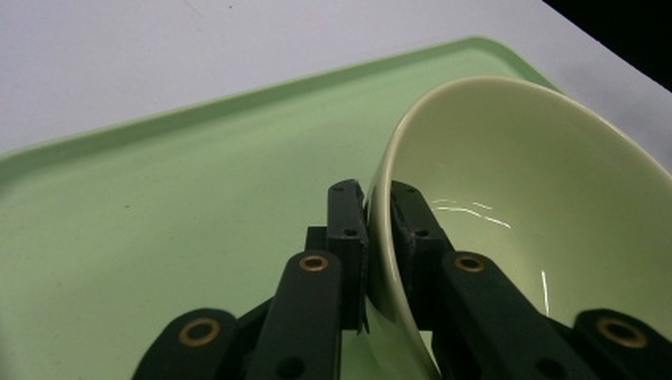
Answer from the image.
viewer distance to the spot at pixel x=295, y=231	16.1 cm.
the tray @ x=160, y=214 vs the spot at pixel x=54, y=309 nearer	The spot at pixel x=54, y=309.
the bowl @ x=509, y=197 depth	16.8 cm.
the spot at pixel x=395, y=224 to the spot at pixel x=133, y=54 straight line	19.1 cm.
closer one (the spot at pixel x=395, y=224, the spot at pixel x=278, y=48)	The spot at pixel x=395, y=224.
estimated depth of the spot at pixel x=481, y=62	29.9 cm.
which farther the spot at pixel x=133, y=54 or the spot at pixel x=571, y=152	The spot at pixel x=133, y=54.
